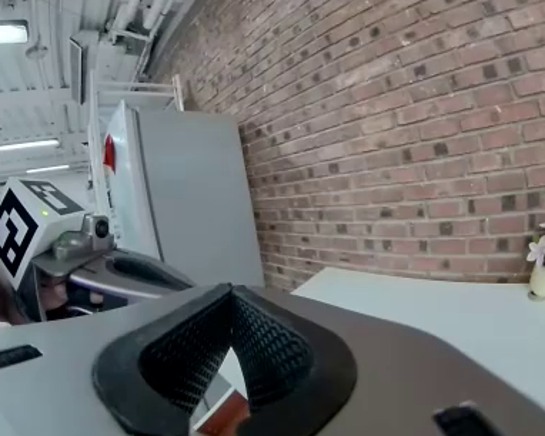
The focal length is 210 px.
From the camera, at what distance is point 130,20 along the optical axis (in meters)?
0.976

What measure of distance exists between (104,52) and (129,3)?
647 mm

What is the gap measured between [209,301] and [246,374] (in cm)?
4.4

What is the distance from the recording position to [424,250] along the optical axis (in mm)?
646

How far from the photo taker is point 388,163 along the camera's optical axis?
2.133 ft

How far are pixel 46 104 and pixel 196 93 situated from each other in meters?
2.795

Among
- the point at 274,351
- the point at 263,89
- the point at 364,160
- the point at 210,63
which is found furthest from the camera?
the point at 210,63

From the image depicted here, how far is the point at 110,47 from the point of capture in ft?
3.781

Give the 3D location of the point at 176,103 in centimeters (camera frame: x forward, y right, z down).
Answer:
(124.4, -64.7, -77.7)

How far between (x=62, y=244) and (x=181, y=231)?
0.678 m

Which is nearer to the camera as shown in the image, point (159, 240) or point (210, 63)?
point (159, 240)

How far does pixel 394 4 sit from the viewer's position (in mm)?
447

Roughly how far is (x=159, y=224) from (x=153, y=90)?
3.751ft

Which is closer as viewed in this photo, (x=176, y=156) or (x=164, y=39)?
(x=176, y=156)

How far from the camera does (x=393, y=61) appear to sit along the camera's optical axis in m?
0.531

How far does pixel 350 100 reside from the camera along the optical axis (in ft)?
2.165

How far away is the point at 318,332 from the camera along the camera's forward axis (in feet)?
0.253

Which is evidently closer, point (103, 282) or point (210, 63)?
point (103, 282)

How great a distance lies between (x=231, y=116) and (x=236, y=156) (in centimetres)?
20.0

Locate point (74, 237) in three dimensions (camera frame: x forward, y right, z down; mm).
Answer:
(133, -155, 23)

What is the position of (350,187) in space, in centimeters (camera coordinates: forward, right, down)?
(76.0, 27.7, -10.2)

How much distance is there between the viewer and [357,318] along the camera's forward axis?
0.288ft

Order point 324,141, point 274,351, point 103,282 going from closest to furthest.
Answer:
point 274,351, point 103,282, point 324,141
